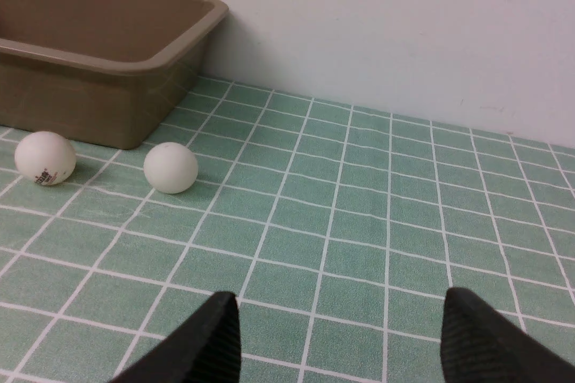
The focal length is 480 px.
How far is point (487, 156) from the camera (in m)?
0.534
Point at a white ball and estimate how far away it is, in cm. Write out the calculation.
Position in the image: (45, 158)
Endpoints: (32, 180), (58, 134)
Apparent span = √((58 - 32)² + (180 - 134)²) = 53 px
Actual span ≈ 3.8 cm
Depth = focal length × actual span / apparent span = 480 × 3.8 / 53 = 34.4 cm
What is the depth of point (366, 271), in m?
0.353
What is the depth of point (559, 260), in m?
0.403
